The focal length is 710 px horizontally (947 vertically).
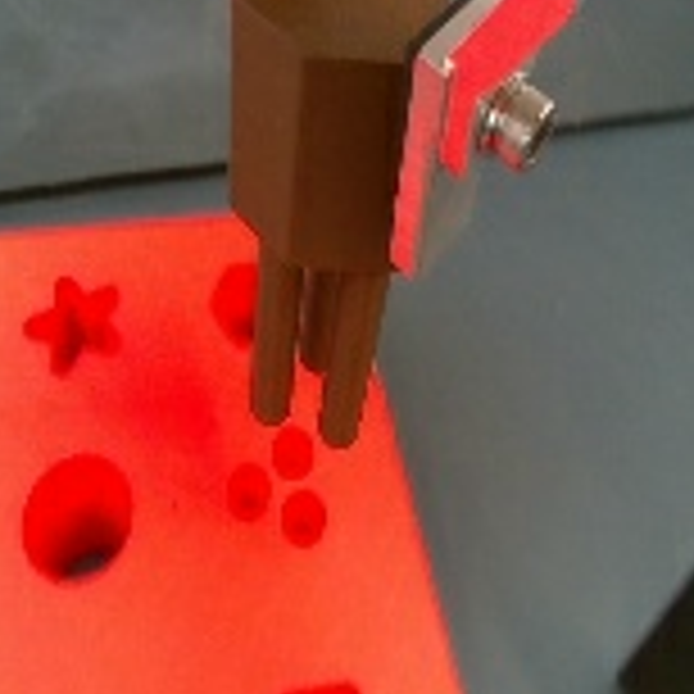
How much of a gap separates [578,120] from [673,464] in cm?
19.9

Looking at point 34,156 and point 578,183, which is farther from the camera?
point 578,183

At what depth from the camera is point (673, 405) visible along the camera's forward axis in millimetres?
362

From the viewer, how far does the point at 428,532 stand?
12.08 inches

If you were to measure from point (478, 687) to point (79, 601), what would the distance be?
0.149 metres

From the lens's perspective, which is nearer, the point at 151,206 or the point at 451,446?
the point at 451,446

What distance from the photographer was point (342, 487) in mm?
252

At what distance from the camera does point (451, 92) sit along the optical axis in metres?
0.110

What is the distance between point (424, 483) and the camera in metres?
0.319

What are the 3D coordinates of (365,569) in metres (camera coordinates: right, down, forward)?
(0.006, 0.054, 0.237)

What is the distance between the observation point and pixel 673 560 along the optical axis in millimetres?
317

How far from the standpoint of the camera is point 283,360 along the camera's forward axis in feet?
0.581

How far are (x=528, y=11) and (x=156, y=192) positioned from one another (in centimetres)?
31.4

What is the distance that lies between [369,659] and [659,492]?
6.96 inches

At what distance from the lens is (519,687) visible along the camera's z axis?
279 mm

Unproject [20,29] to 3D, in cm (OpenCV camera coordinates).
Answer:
(-17.2, -12.6, 35.7)

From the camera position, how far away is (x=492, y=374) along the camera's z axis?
35.7 centimetres

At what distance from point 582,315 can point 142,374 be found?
0.236 metres

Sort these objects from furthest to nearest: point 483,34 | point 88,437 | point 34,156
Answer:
point 34,156 > point 88,437 > point 483,34

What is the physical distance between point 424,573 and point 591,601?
0.325ft

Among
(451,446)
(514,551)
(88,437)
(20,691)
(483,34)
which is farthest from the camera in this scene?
(451,446)

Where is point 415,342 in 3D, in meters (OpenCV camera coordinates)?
(0.034, -0.002, 0.360)
